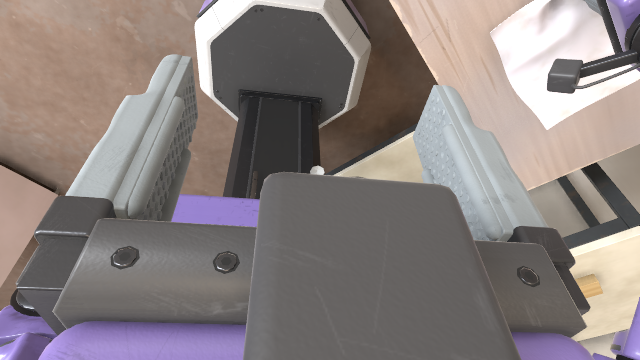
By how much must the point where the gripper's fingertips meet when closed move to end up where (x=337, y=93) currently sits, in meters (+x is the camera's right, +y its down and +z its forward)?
(0.055, -0.225, 0.948)

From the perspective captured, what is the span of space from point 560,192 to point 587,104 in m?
1.009

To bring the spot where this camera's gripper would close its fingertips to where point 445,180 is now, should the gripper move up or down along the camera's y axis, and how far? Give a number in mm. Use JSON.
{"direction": "down", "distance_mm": 33}

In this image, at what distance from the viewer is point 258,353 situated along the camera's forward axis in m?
0.038

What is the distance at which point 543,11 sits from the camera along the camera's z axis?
44.7cm

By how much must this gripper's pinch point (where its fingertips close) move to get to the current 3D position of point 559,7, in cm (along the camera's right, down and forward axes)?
(29.5, -17.7, 29.6)

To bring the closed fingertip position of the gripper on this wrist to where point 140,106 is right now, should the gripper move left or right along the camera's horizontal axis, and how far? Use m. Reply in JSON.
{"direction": "left", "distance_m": 0.051}

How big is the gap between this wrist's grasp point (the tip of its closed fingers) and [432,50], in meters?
0.388

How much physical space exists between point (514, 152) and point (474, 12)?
0.268 meters

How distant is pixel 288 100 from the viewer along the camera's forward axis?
1092mm

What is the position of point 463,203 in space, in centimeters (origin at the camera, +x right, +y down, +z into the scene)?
(4.7, 0.8, 12.0)

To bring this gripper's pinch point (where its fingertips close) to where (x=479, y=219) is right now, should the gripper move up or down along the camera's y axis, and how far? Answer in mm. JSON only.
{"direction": "down", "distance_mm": 44}

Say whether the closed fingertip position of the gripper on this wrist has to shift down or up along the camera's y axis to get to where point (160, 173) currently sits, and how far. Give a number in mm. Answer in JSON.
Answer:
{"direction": "down", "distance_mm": 31}

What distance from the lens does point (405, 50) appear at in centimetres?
127.8

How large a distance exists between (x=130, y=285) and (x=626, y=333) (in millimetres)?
293

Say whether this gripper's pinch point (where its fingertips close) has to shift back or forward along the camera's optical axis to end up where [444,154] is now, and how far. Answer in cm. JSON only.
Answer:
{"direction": "back", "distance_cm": 1.8}

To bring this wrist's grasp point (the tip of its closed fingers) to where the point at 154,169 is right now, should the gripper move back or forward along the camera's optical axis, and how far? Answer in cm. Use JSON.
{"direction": "back", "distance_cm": 5.7}

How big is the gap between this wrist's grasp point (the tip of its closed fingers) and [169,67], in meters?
0.056

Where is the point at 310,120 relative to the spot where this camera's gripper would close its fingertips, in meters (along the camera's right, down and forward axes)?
(-0.024, -0.134, 0.886)

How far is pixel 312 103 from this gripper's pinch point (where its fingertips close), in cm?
96.7
